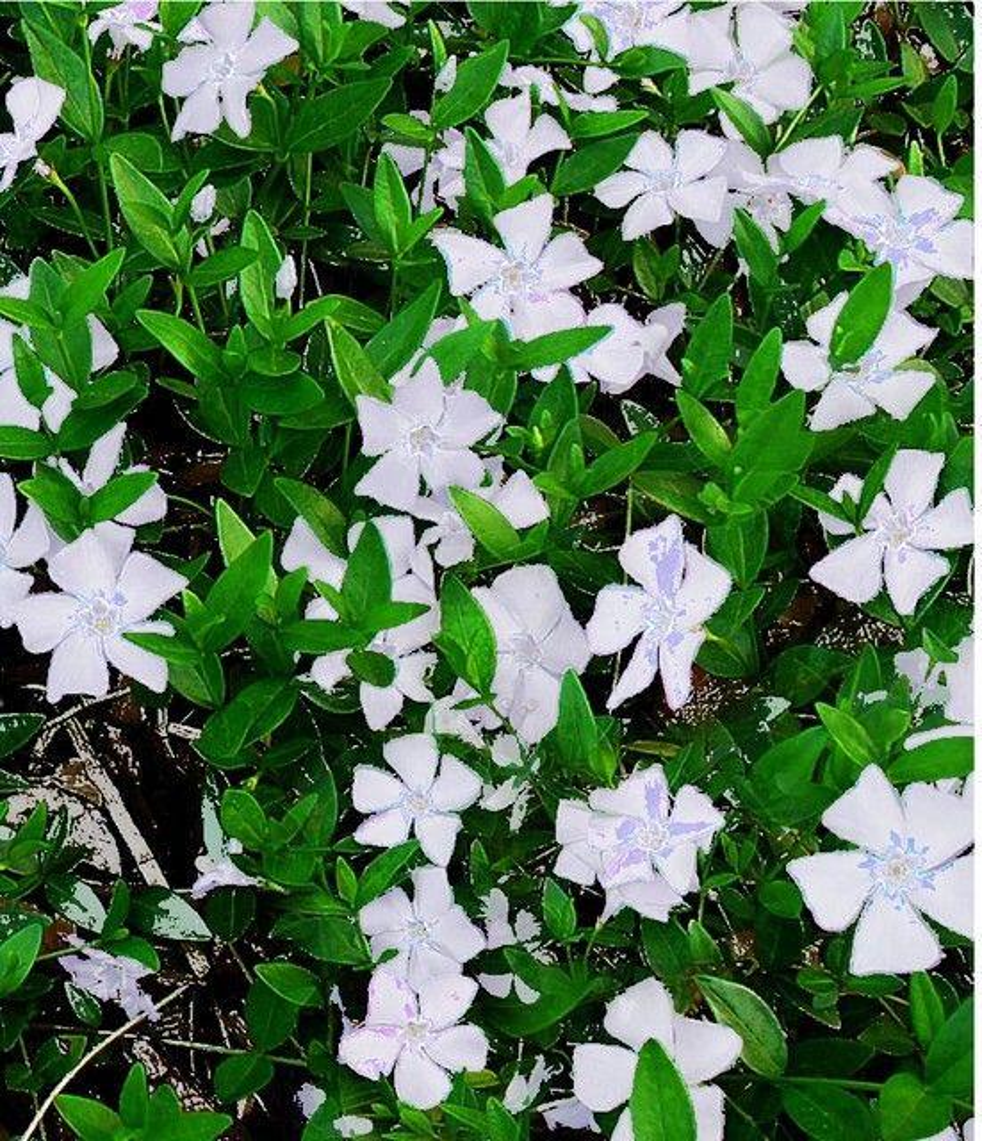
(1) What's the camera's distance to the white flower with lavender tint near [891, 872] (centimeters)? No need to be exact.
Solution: The depth is 42 cm.
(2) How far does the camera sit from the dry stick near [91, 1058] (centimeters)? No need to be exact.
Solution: 49 cm, roughly.
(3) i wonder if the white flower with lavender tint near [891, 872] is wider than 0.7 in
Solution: Yes
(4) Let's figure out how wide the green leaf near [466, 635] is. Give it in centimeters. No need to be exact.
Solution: I'd put it at 1 cm.
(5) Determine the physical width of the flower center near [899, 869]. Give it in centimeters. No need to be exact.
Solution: I'd estimate 1 cm.
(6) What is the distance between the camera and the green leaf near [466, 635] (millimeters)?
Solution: Roughly 433 mm from the viewpoint.
